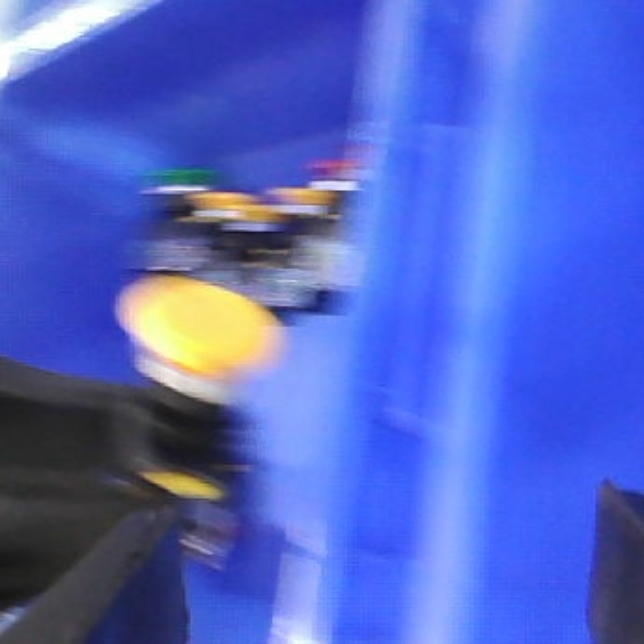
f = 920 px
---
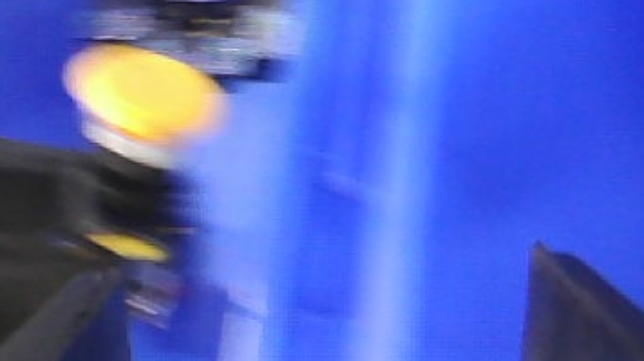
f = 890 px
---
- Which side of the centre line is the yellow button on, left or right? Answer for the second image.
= left
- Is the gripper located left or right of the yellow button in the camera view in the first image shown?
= right
